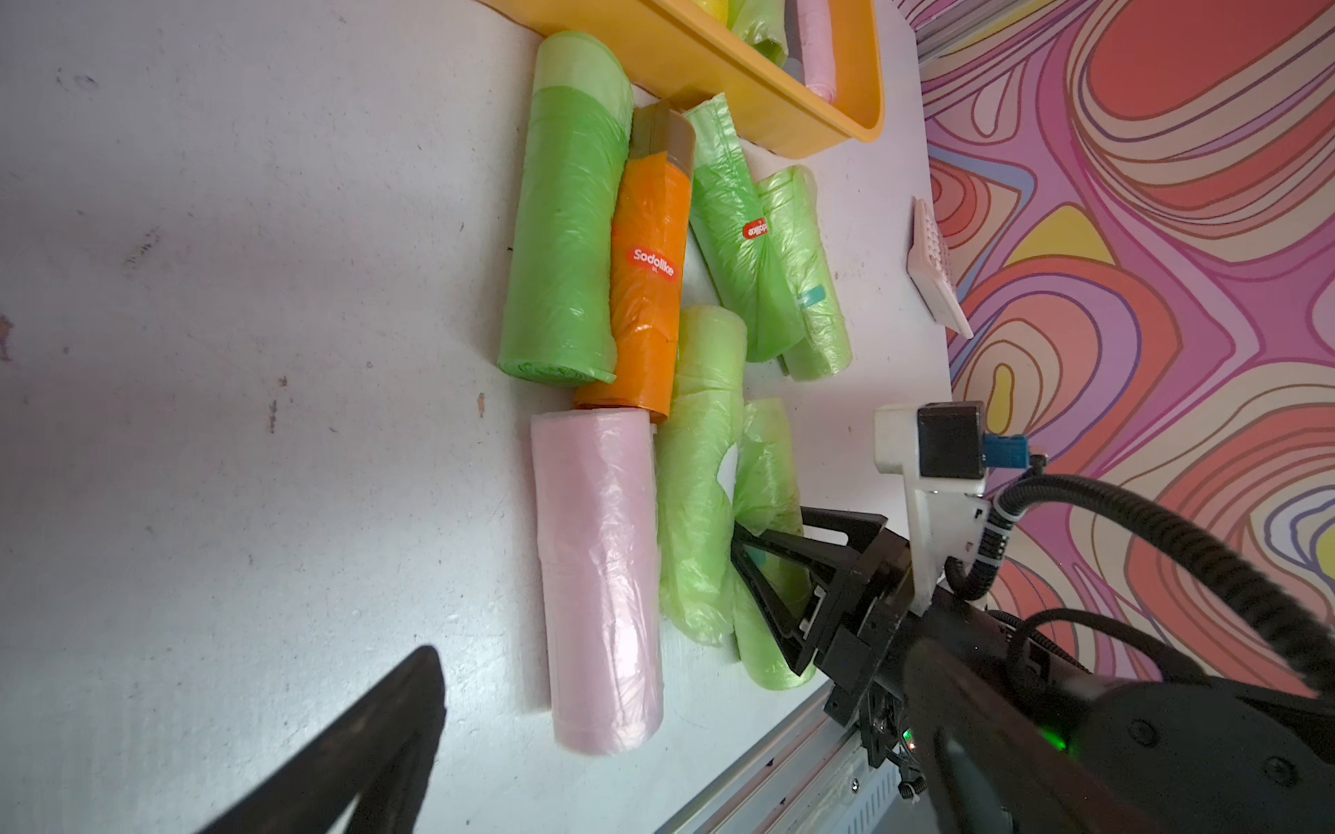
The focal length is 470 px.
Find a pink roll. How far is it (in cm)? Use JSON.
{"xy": [591, 447], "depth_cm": 18.9}
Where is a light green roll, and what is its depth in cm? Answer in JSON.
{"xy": [701, 429], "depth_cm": 23.1}
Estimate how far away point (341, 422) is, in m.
0.166
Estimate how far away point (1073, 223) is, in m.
0.597
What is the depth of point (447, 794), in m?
0.180
